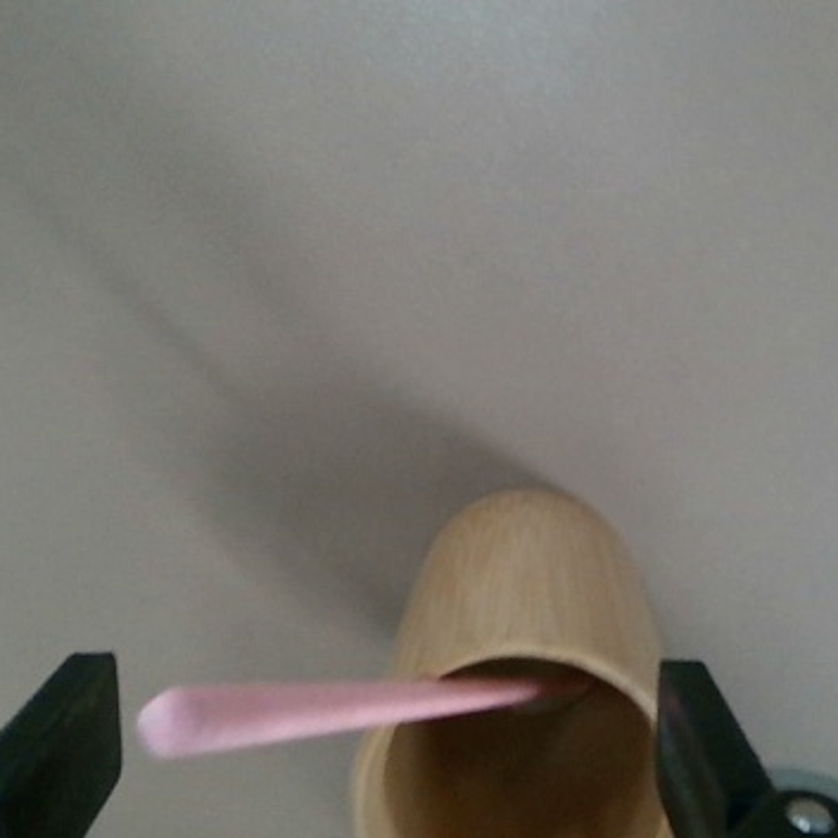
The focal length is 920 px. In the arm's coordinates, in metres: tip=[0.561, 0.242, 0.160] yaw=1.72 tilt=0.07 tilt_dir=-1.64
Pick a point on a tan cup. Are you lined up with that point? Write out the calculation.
Tan cup: pixel (502, 810)
Spot straight below the gripper: (454, 472)
Gap right in the image ≈ 0.017 m
Gap up in the image ≈ -0.081 m
Image right, in the arm's axes = (cos(yaw), sin(yaw)) = (cos(1.72), sin(1.72)) = (-0.149, 0.989)
Image up, in the arm's axes = (-sin(yaw), cos(yaw)) = (-0.989, -0.149)
Move = gap right · image right + gap up · image up = 0.017 · (-0.149, 0.989) + (-0.081) · (-0.989, -0.149) = (0.078, 0.029) m
Target = tip + move = (0.561, 0.242) + (0.078, 0.029) = (0.639, 0.271) m
Length of the move = √(0.078² + 0.029²) = 0.083 m
Lined up (within 0.02 m)? 0.083 ≥ 0.02, so no
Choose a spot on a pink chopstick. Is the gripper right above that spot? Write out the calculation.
Pink chopstick: pixel (191, 720)
Spot straight below the gripper: (454, 472)
Gap right in the image ≈ -0.021 m
Gap up in the image ≈ 0.014 m, ignoring height (the point only appears below the landing spot because of the viewpoint)
Image right, in the arm's axes = (cos(yaw), sin(yaw)) = (cos(1.72), sin(1.72)) = (-0.149, 0.989)
Image up, in the arm's axes = (-sin(yaw), cos(yaw)) = (-0.989, -0.149)
Move = gap right · image right + gap up · image up = -0.021 · (-0.149, 0.989) + 0.014 · (-0.989, -0.149) = (-0.011, -0.023) m
Target = tip + move = (0.561, 0.242) + (-0.011, -0.023) = (0.550, 0.219) m
Length of the move = √((-0.011)² + (-0.023)²) = 0.025 m
Lined up (within 0.02 m)? 0.025 ≥ 0.02, so no
